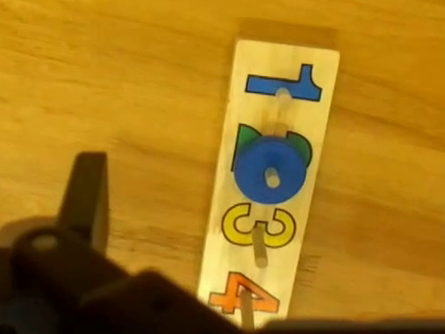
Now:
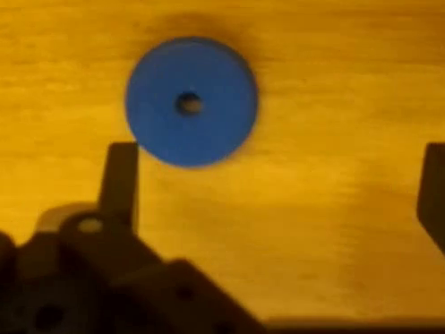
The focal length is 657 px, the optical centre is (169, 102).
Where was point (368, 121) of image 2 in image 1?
[126, 107]
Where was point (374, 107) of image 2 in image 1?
[130, 100]
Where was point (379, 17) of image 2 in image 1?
[139, 57]
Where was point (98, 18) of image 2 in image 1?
out of view
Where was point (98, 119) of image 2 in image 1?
out of view
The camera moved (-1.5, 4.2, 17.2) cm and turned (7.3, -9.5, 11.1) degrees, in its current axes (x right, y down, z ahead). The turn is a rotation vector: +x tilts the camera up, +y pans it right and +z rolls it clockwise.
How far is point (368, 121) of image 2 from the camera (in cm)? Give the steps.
Same point in image 1: (126, 107)
Lens distortion: small
Corrected for the turn = (126, 107) rotated by (-7.3, 9.5, -11.1) degrees = (245, 189)
Parallax in x = 245 - 368 = -123 px
Pixels from centre = 245 - 169 = 76 px
Depth = (focal length * move right - pixels from centre * move ahead) / parallax = (657 * (-1.5) - 76 * 17.2) / (-123) = (-985.5 - 1307.2) / (-123) = -2292.7 / (-123) = 18.6 cm
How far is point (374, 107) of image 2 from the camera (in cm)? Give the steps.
Same point in image 1: (130, 100)
Lens distortion: small
Corrected for the turn = (130, 100) rotated by (-7.3, 9.5, -11.1) degrees = (247, 181)
Parallax in x = 247 - 374 = -127 px
Pixels from centre = 247 - 169 = 78 px
Depth = (focal length * move right - pixels from centre * move ahead) / parallax = (657 * (-1.5) - 78 * 17.2) / (-127) = (-985.5 - 1341.6) / (-127) = -2327.1 / (-127) = 18.3 cm
